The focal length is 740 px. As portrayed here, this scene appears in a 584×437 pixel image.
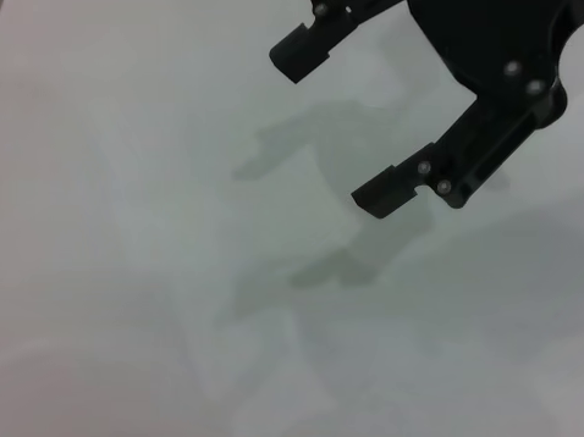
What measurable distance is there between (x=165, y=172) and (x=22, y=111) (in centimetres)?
10.1

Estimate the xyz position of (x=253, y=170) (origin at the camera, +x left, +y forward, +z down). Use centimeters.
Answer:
(2.1, 40.4, -2.6)

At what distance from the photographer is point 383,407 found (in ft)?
1.126

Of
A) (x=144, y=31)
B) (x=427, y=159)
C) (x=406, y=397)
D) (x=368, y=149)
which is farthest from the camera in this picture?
(x=144, y=31)

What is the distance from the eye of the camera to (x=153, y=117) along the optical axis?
428 millimetres

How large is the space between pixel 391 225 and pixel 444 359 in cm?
7.3

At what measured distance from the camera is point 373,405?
344 millimetres

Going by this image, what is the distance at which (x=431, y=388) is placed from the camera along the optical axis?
34.3cm

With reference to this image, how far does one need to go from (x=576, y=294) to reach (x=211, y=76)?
9.06 inches

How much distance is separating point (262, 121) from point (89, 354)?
0.155 meters

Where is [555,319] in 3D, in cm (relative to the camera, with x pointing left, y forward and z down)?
(-12.3, 34.6, 4.7)

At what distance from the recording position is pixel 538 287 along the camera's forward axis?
13.91 inches

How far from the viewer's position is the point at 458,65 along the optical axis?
0.822 ft

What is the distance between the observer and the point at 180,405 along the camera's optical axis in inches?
14.15

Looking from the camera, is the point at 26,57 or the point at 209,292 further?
the point at 26,57

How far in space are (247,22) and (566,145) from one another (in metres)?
0.193

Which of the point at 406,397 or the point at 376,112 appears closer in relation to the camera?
the point at 406,397

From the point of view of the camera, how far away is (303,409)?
1.144ft

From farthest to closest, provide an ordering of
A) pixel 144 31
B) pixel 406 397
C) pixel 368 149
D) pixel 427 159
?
pixel 144 31 → pixel 368 149 → pixel 406 397 → pixel 427 159

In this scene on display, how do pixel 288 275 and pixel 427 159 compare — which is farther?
pixel 288 275

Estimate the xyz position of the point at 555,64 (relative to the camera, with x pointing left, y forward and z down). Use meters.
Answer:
(-0.084, 0.239, -0.049)

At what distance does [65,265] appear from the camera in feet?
1.313

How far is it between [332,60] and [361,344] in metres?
0.165
